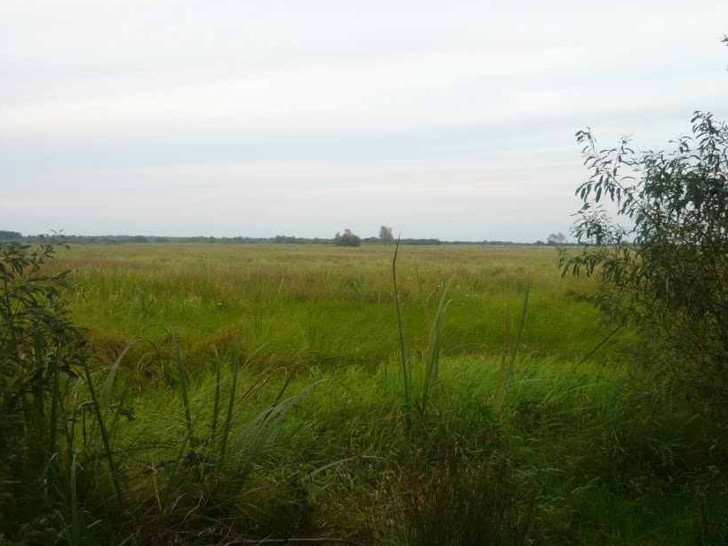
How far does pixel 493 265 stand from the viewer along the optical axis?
20.4 metres

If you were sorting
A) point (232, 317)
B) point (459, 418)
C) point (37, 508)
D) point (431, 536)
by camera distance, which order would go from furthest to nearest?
point (232, 317) → point (459, 418) → point (431, 536) → point (37, 508)

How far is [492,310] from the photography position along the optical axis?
10.0 m

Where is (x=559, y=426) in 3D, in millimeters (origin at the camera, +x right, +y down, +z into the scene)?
(1439, 1129, 4945)

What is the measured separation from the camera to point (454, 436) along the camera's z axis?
4253 millimetres

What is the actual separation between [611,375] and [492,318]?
356 centimetres

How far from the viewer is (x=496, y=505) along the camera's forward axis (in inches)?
120

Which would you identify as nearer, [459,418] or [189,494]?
[189,494]

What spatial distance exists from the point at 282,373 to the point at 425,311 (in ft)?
6.99

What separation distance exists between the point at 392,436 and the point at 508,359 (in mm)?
2913

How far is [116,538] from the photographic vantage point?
2.87 meters

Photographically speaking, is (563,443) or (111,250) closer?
(563,443)

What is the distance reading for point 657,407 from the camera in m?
4.74

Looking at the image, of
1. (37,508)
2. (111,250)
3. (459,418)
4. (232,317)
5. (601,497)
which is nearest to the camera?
(37,508)

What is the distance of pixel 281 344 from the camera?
23.1ft

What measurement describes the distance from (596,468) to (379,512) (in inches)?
68.1

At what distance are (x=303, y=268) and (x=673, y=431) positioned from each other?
40.1 ft

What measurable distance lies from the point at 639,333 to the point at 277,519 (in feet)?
9.95

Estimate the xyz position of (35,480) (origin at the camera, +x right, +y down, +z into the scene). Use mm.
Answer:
(-1205, 763, 2520)

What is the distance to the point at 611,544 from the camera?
341 centimetres

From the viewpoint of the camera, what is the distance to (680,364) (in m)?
4.13

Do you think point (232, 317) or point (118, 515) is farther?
point (232, 317)

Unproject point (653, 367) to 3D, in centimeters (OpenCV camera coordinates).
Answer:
(180, 59, 417)
